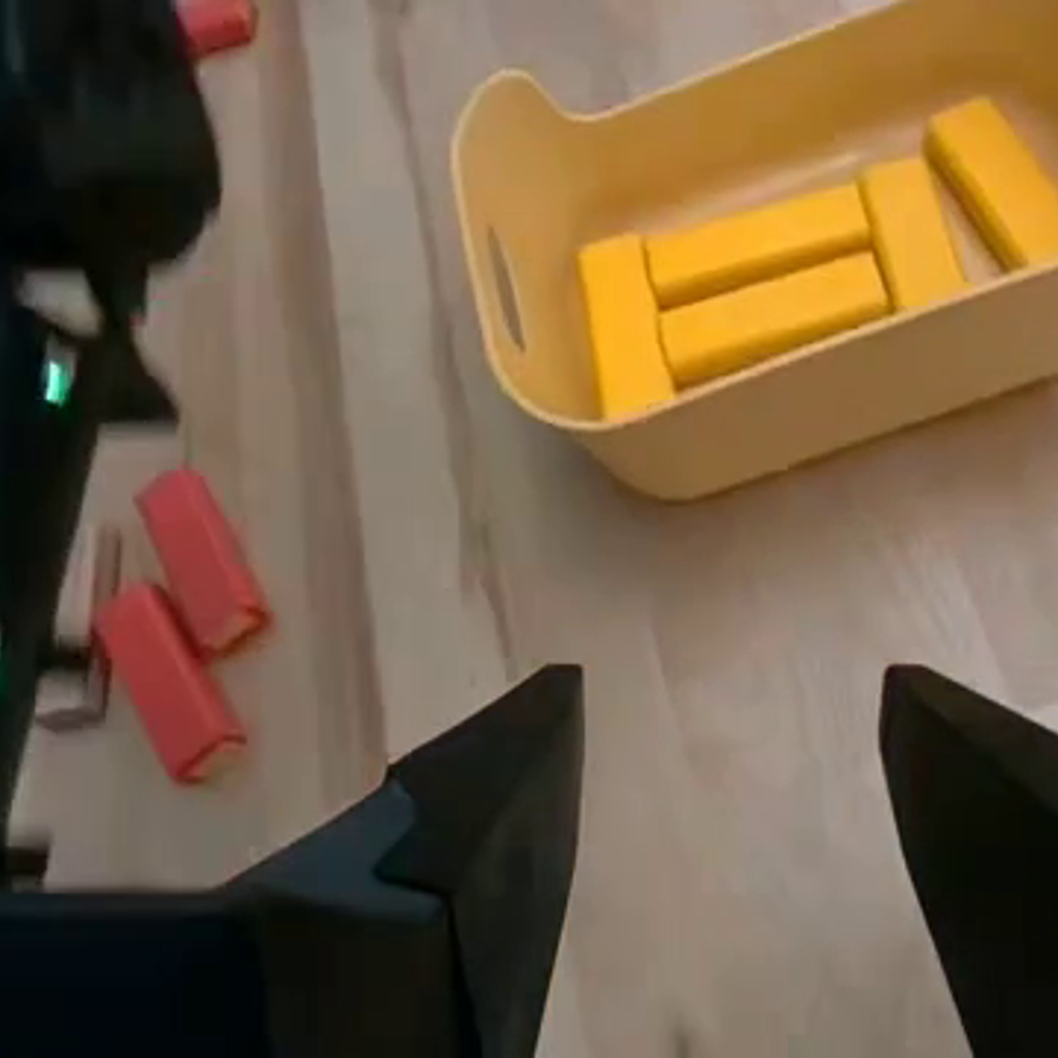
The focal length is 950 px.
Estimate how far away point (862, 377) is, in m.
0.248
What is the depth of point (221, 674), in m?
0.331
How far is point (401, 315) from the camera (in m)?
0.374
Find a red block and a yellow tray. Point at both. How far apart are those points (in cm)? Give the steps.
Red block: pixel (192, 724), depth ≈ 31.0 cm
Yellow tray: pixel (768, 130), depth ≈ 33.1 cm
Difference in the image plane ≈ 28.0 cm
Depth difference = 33.1 − 31.0 = 2.1 cm
Straight-line distance = √(difference in the image plane² + depth difference²) = √(28.0² + 2.1²) = 28.1 cm
